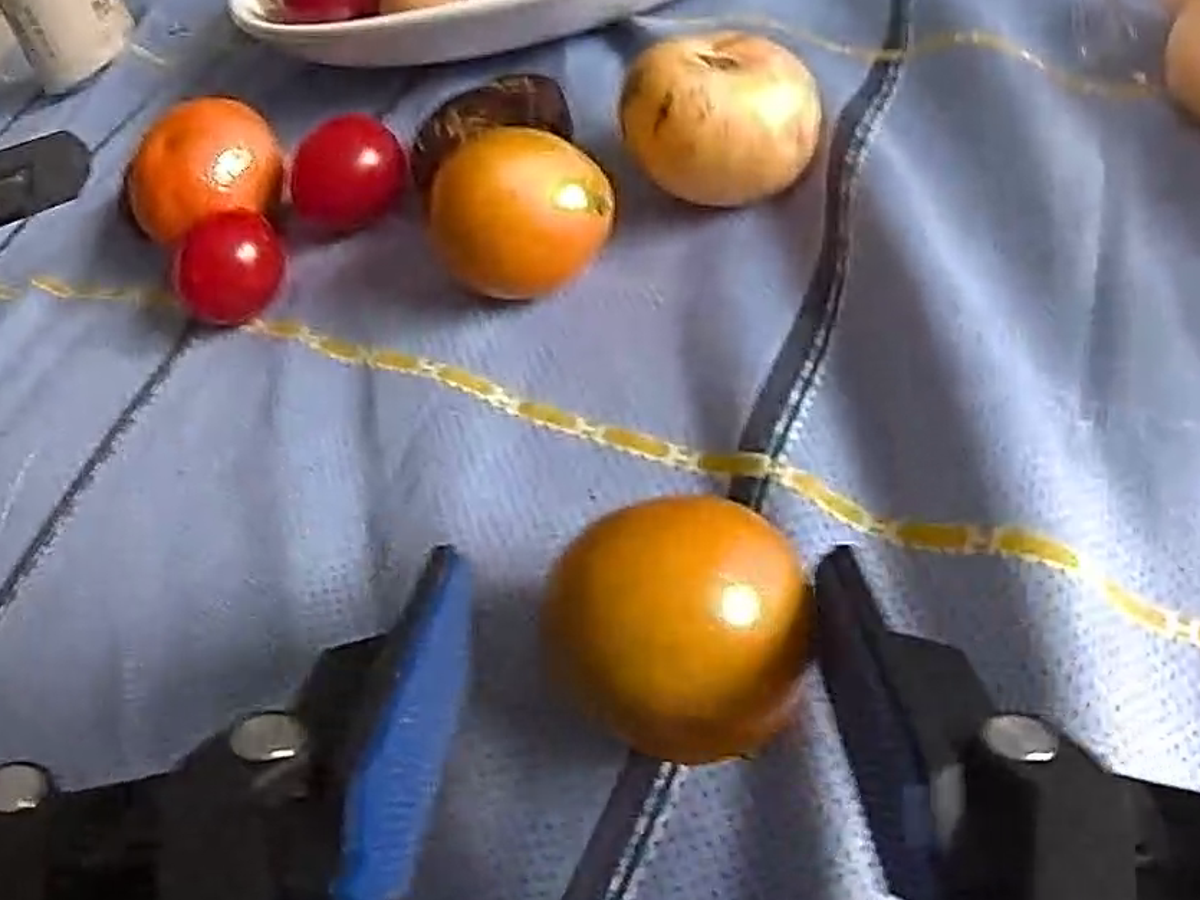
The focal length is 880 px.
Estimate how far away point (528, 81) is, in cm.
23.2
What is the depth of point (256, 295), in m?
0.21
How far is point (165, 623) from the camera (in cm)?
15.8
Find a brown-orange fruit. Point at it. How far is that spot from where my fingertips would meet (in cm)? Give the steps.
Where the fingertips would meet: pixel (646, 593), depth ≈ 12.9 cm
Brown-orange fruit: pixel (679, 628), depth ≈ 10.4 cm
Forward = object depth - fingertip depth = 10.4 - 12.9 = -2.5 cm
Right of the fingertips ≈ 0.4 cm
Down from the fingertips ≈ -0.3 cm
Total distance = sqrt(forward^2 + right^2 + down^2) = sqrt((-2.5)^2 + 0.4^2 + (-0.3)^2) = 2.5 cm
